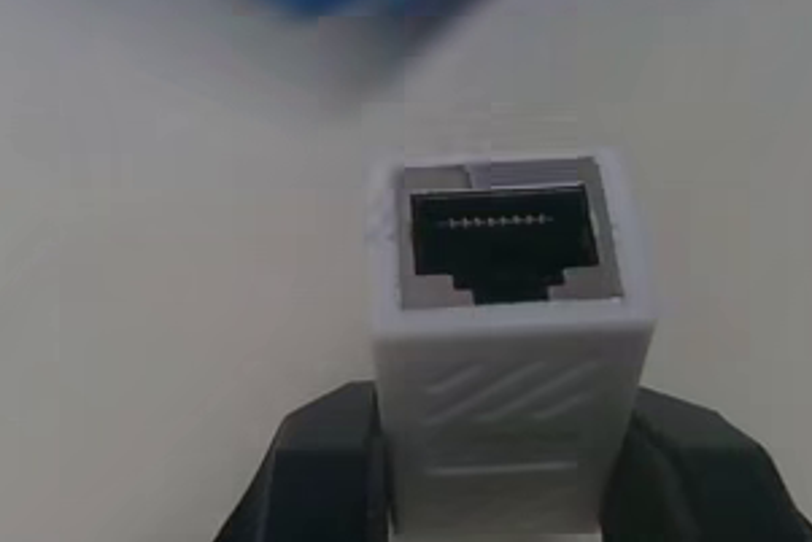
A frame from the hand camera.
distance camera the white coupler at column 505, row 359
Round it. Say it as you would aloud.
three inches

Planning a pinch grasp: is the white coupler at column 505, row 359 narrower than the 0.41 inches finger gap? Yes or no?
no

